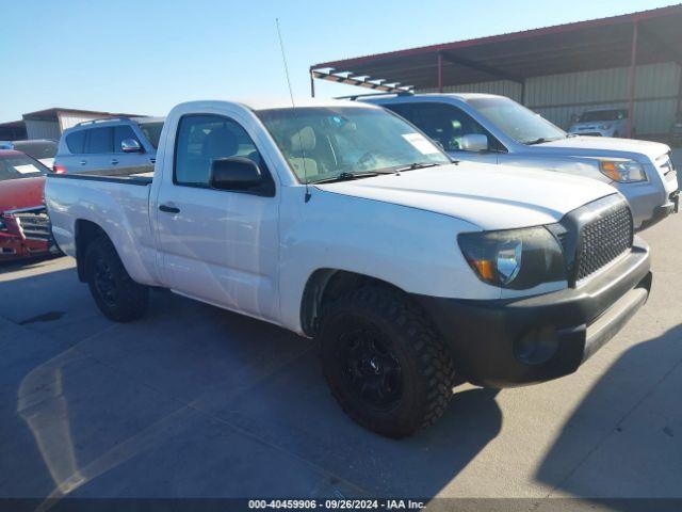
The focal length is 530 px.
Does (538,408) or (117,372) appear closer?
(538,408)

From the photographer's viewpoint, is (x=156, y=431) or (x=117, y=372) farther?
(x=117, y=372)

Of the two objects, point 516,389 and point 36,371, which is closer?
point 516,389

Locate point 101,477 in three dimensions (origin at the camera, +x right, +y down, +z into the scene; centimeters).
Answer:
(-122, 113, 271)

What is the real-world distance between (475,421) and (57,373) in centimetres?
300

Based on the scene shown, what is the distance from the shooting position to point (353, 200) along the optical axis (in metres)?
2.81

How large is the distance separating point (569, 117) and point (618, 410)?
81.1ft

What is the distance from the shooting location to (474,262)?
240 centimetres

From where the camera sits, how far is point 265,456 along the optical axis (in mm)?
2799

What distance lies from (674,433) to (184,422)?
106 inches

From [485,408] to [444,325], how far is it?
3.11 ft

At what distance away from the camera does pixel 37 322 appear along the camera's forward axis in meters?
5.05

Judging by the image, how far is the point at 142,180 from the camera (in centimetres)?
431

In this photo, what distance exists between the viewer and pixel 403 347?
8.47 feet

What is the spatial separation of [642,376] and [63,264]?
7.17 m

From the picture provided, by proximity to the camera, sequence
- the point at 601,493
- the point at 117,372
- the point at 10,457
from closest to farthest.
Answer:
1. the point at 601,493
2. the point at 10,457
3. the point at 117,372

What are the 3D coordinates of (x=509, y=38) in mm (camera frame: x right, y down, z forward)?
(4808, -6173, 15156)

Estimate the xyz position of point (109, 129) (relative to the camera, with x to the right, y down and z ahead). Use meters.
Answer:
(-4.36, -2.37, 10.01)

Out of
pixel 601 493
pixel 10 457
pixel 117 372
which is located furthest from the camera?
pixel 117 372

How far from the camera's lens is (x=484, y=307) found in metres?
2.36

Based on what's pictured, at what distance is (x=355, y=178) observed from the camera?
3225 millimetres

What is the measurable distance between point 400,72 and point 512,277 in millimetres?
19927

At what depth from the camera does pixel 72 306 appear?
5480mm
